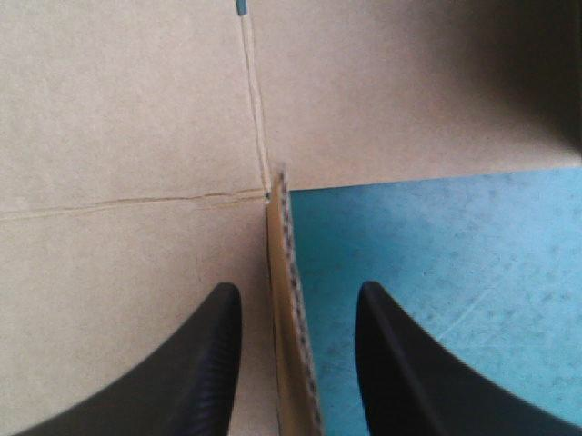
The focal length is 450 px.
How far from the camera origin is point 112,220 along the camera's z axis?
166 mm

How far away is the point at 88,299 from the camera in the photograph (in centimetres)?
17.0

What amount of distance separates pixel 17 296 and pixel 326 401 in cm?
12.3

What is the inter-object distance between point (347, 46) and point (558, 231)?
0.097 meters

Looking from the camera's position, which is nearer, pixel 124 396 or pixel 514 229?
pixel 124 396

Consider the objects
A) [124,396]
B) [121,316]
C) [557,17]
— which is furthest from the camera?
[121,316]

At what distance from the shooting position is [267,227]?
0.164 meters

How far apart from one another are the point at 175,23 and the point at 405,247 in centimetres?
11.3

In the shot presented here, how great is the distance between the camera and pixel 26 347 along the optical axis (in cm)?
17.4

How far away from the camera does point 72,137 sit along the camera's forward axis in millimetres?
164

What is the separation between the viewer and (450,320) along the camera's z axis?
6.41 inches

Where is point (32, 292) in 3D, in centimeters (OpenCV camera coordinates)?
(-9.7, 3.6, 17.1)

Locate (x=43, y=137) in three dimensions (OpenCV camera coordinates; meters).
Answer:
(-0.090, -0.022, 0.165)

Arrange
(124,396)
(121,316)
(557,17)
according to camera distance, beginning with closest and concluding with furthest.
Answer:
1. (124,396)
2. (557,17)
3. (121,316)

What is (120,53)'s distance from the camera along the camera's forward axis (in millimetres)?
160

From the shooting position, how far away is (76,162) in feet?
0.541

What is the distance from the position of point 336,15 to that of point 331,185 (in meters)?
0.058

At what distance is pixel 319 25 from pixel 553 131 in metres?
0.087

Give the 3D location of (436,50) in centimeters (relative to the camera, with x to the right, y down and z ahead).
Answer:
(5.0, -5.0, 15.3)

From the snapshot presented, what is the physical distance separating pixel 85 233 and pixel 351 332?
0.105m

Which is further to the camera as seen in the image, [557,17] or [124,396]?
[557,17]

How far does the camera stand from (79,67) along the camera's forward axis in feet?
0.529

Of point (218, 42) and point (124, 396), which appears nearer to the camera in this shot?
point (124, 396)
